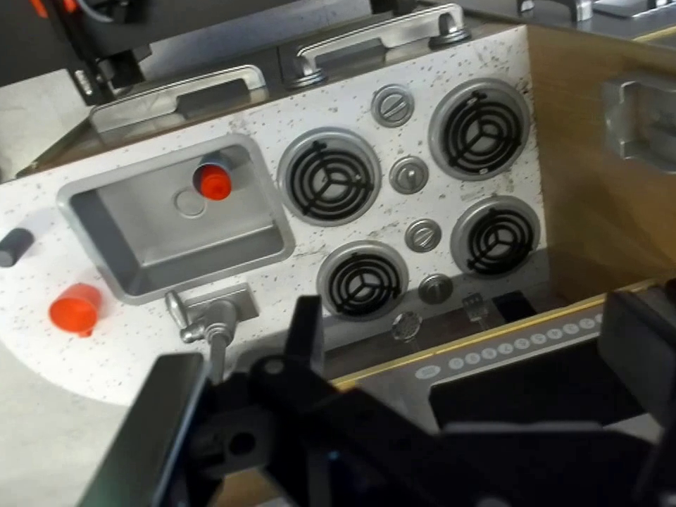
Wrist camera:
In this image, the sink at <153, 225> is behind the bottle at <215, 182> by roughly 12.0 centimetres.
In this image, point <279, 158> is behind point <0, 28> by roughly 19.3 centimetres.
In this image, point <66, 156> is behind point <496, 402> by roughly 19.6 centimetres.
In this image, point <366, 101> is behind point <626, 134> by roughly 17.0 centimetres.
